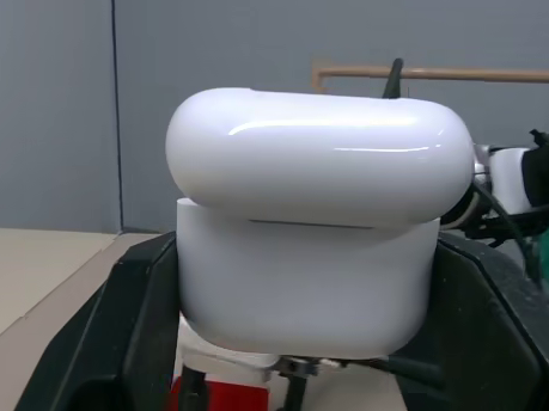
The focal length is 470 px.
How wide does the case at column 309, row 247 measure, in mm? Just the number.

48

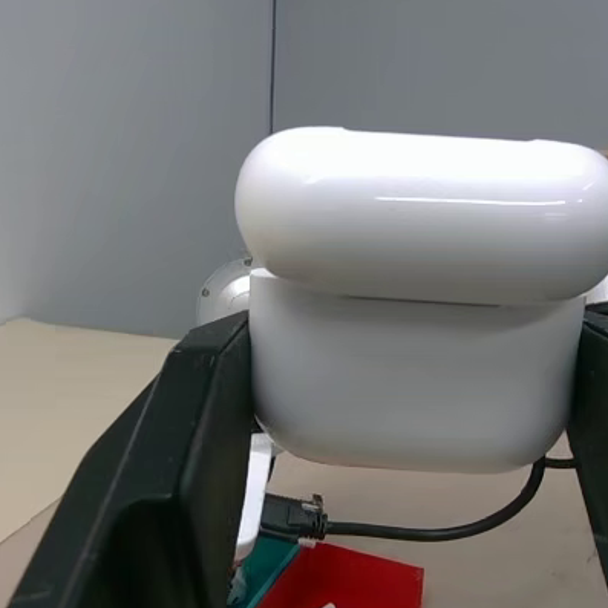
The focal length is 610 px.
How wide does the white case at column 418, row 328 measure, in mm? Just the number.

47

